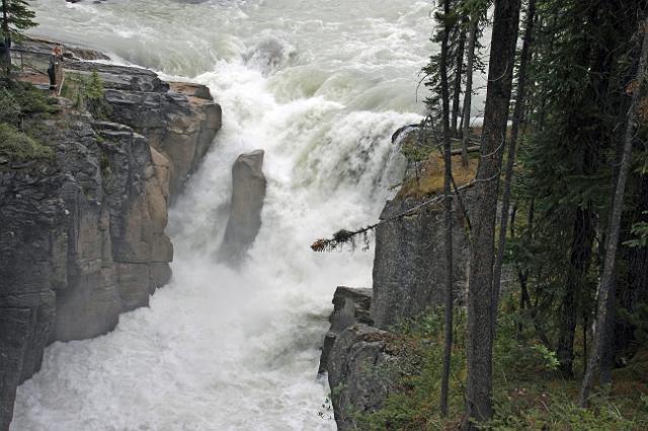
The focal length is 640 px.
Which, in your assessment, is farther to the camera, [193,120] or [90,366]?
[193,120]

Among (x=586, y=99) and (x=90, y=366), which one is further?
(x=90, y=366)

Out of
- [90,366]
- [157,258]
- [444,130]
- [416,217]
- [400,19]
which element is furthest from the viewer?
[400,19]

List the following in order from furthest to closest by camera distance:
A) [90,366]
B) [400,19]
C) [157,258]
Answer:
[400,19] > [157,258] > [90,366]

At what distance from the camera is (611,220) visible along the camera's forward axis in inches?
358

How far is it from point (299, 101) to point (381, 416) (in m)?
25.7

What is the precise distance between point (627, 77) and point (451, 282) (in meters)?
4.24

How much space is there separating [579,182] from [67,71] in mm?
22160

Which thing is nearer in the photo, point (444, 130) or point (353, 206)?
point (444, 130)

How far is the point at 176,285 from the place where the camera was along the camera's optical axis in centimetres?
2680

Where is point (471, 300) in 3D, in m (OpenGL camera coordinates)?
(2.24, -1.30, -9.70)

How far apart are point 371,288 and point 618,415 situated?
535 inches

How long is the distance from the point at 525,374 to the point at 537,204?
124 inches

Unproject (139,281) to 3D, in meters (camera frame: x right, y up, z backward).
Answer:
(-7.11, -2.55, -24.58)

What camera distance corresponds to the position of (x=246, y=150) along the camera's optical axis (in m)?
31.0

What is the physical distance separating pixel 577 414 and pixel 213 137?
80.5 feet

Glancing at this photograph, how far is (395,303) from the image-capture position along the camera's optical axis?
17047 mm

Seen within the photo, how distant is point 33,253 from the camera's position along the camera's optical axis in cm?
1889

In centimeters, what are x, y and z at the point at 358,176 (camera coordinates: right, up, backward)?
(149, 166, -2723)

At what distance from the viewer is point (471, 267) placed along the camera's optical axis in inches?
383

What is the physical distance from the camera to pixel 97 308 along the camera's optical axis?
2283 centimetres

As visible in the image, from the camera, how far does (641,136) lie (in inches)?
392

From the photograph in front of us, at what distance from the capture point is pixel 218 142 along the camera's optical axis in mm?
31156
